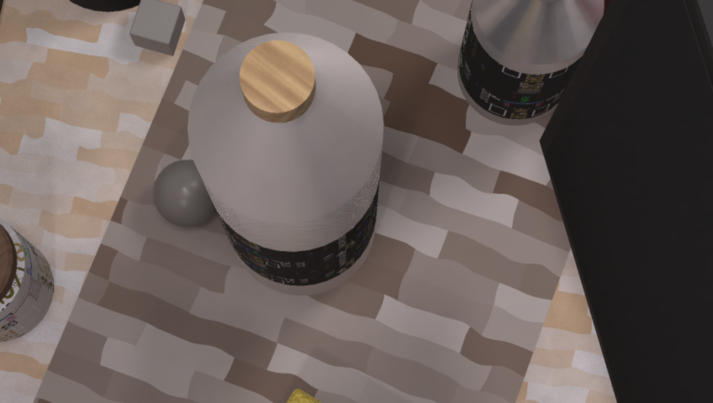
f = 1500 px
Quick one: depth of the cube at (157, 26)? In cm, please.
90.1 centimetres.
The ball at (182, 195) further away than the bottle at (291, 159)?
Yes.
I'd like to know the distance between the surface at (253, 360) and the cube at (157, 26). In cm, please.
20.8 centimetres.
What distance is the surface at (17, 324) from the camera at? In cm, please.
84.9 centimetres.
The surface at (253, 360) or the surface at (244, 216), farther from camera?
The surface at (253, 360).
